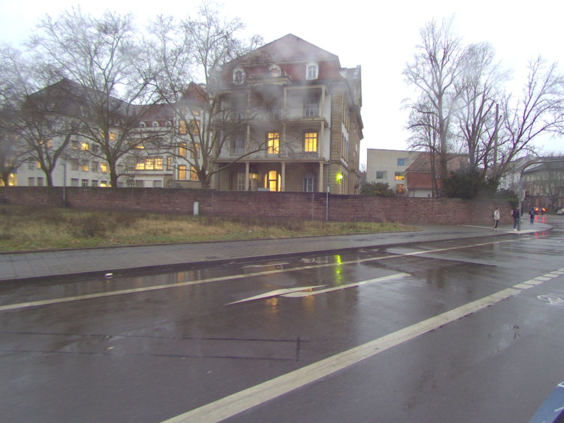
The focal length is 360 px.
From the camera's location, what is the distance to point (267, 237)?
560 inches

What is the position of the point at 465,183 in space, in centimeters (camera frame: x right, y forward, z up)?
(1647, 3184, 245)

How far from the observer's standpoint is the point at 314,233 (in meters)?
16.2

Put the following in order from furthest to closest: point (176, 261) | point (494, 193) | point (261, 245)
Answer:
point (494, 193), point (261, 245), point (176, 261)

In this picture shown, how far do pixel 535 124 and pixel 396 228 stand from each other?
20.9 metres

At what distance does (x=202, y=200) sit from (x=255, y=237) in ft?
65.0

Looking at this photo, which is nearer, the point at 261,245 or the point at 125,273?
the point at 125,273

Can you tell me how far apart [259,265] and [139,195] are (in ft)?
96.0

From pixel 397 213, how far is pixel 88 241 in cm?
2509

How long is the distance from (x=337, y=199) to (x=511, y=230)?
13.1m

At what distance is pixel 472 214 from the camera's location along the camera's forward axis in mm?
32458

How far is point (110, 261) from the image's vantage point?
8.57 metres

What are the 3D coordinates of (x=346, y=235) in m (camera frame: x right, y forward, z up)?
(2.97, 16.45, -1.07)

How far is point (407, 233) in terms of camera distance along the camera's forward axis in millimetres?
18691

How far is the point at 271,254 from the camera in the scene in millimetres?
10762

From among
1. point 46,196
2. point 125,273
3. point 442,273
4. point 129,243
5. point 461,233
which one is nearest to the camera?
point 125,273

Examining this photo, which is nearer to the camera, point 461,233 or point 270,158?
point 461,233

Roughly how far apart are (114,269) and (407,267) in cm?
708

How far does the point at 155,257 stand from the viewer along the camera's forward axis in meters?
9.20

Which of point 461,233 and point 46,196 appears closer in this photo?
point 461,233

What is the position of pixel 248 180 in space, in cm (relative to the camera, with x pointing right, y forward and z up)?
(-397, 4210, 359)

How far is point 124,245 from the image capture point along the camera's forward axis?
423 inches

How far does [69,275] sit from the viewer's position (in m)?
7.34
